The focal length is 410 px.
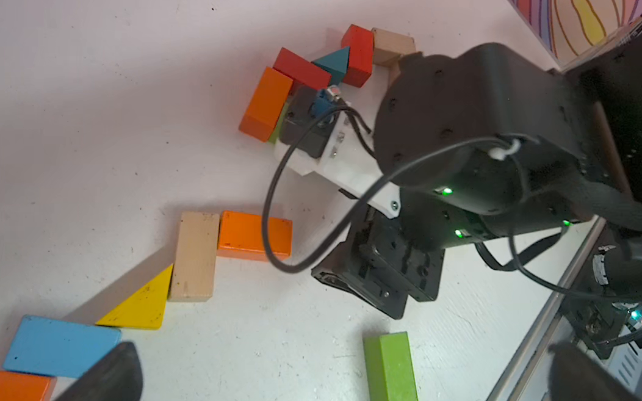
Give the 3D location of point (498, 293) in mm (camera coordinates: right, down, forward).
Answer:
(195, 91, 458)

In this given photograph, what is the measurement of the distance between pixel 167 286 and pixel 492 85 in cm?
25.6

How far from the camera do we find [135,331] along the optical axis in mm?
323

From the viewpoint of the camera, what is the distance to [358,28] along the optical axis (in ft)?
1.492

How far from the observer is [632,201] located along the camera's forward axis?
0.557 ft

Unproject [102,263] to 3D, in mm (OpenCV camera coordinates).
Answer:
(-163, 41, 326)

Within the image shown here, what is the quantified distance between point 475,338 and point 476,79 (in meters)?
0.333

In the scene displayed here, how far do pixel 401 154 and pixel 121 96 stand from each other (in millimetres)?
291

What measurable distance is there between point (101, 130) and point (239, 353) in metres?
0.205

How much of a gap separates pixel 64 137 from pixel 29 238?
0.078 meters

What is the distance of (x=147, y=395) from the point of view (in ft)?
1.038

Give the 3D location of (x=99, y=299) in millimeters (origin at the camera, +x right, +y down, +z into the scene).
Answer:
(-160, 64, 320)

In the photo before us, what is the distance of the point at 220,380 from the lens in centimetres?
33.5

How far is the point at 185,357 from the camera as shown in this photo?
0.330 metres

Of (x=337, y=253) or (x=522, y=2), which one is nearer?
(x=337, y=253)

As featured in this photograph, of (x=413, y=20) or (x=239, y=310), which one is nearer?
(x=239, y=310)

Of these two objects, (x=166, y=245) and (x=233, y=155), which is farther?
(x=233, y=155)

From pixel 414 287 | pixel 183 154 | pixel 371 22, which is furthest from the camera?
pixel 371 22

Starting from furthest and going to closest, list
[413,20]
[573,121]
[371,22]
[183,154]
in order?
[413,20] → [371,22] → [183,154] → [573,121]

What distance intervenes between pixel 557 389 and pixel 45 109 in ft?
1.263

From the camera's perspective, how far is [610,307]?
0.494m

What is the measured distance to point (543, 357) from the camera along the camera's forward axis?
45.3 centimetres

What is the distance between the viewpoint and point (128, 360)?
9.9 centimetres
